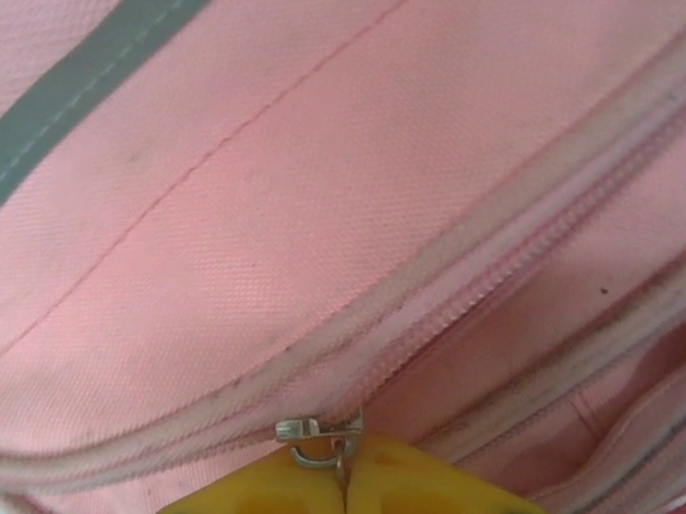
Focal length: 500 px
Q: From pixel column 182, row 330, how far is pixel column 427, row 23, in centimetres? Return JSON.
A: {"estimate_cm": 6.5}
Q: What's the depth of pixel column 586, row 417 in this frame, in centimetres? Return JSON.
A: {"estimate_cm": 9.0}
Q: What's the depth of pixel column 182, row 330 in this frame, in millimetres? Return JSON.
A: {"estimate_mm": 88}
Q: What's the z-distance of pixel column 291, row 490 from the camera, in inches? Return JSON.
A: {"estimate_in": 2.7}
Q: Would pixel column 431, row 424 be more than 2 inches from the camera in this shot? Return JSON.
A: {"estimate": true}
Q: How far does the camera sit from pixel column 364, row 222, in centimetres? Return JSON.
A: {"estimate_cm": 8.0}
